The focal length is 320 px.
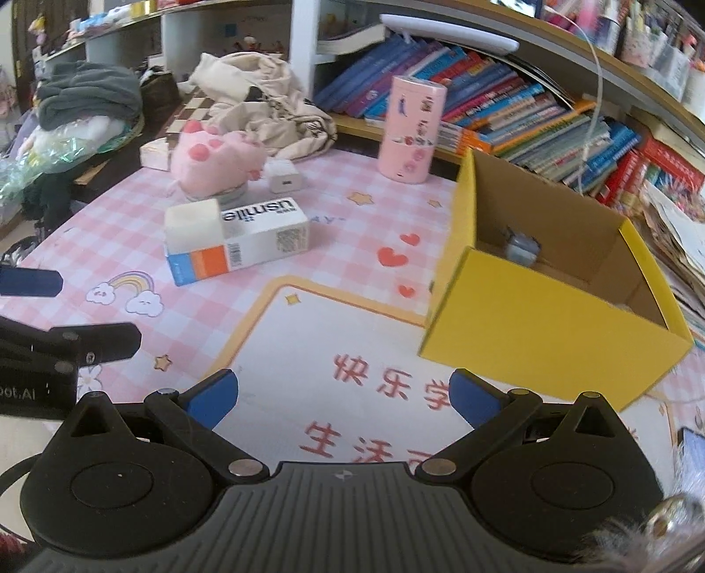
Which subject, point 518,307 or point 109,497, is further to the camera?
point 518,307

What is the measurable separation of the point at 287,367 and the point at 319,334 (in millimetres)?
43

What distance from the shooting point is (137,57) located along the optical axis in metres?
0.785

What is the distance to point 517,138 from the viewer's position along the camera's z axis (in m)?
0.509

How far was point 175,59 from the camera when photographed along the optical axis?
61.4cm

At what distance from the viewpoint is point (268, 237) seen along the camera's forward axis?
12.59 inches

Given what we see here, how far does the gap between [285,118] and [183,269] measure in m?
0.361

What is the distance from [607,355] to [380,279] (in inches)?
9.26

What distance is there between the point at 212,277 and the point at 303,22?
1.536 feet

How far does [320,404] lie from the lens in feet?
0.782

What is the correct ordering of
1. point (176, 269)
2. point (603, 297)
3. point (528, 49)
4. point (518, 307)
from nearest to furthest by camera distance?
point (518, 307)
point (176, 269)
point (603, 297)
point (528, 49)

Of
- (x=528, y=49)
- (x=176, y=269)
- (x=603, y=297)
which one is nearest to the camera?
(x=176, y=269)

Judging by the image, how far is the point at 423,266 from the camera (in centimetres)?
36.2

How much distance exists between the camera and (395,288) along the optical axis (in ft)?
1.091

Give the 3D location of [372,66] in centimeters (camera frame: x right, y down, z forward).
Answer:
(6.1, -43.9, 52.6)

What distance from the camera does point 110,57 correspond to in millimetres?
679

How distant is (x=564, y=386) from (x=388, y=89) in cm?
57.9

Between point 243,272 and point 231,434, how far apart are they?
17.0 cm

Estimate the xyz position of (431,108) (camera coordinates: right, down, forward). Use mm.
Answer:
(133, -269, 413)

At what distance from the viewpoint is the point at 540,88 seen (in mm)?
426

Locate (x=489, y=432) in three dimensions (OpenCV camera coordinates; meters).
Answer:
(0.035, 0.032, 0.066)

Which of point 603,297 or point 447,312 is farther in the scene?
point 603,297

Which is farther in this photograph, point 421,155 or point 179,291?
point 421,155
